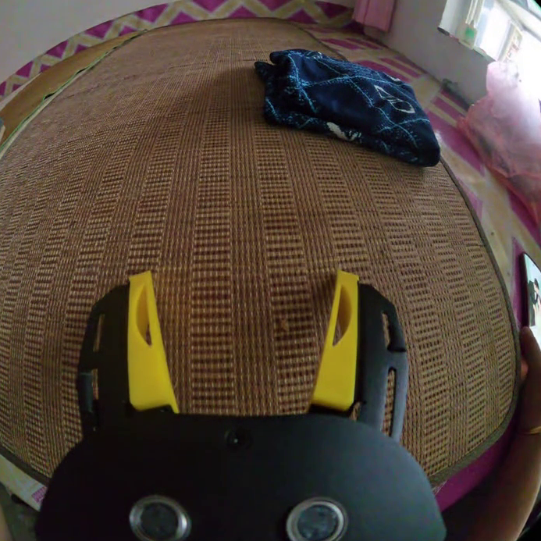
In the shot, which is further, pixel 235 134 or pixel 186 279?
pixel 235 134

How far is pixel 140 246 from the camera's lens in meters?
0.205

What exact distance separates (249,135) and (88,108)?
467 mm

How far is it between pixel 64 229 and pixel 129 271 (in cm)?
14.0

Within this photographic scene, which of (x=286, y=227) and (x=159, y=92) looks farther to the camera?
(x=159, y=92)

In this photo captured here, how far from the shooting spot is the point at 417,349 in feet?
0.618

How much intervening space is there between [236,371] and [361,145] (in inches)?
13.95

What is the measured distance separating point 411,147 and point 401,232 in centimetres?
17.3

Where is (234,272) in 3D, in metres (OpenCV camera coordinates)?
(-0.033, 0.002, 0.203)

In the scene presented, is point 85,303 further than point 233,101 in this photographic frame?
No

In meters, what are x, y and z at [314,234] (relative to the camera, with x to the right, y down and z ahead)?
(0.047, -0.037, 0.230)

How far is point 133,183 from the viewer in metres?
0.240

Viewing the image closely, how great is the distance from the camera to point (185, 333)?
0.175 meters

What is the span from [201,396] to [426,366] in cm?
21.4

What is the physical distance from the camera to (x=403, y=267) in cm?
22.7

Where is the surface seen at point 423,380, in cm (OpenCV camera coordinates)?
(15.3, 10.6, 17.5)

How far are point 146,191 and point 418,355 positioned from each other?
0.354 m

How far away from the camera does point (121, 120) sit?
1.009 ft

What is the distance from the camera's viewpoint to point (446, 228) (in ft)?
0.867

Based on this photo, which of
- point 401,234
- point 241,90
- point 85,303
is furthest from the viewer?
point 241,90

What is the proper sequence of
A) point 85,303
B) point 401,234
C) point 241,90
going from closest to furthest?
point 85,303 < point 401,234 < point 241,90

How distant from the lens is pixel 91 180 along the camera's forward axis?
242 mm

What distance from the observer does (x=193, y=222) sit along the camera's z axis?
0.222 meters
